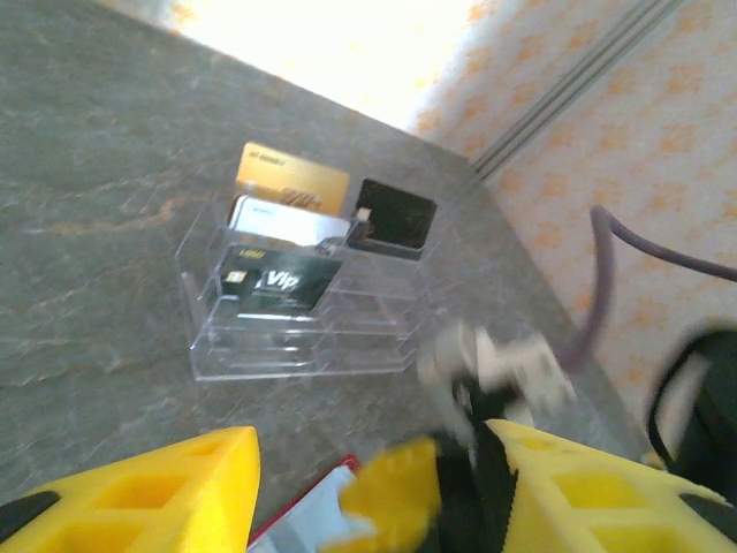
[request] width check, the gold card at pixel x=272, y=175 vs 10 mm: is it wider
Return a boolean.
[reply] true
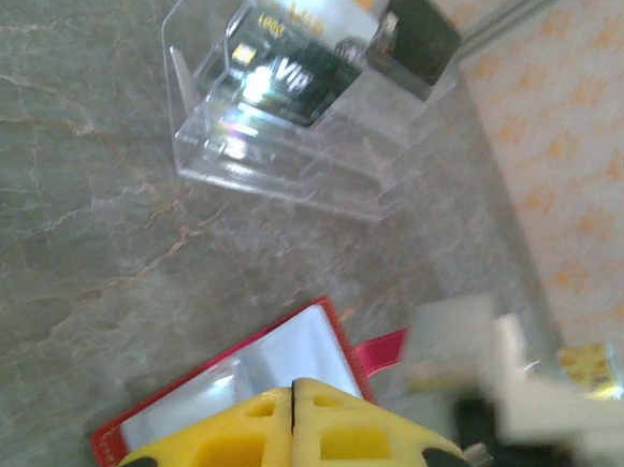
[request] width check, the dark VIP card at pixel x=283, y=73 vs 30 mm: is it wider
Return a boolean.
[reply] true
